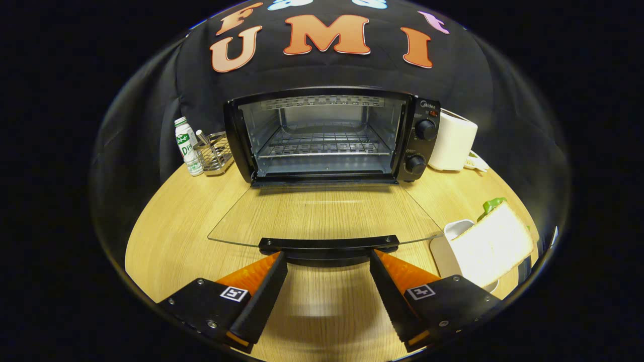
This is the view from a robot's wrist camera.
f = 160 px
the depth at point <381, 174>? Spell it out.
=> twenty-eight centimetres
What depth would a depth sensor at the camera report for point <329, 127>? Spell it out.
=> forty-three centimetres
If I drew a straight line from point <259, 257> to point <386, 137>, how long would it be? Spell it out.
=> thirty-one centimetres
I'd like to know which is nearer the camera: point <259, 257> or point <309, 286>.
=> point <309, 286>
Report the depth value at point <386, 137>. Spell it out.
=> twenty-eight centimetres
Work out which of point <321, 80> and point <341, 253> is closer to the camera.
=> point <341, 253>
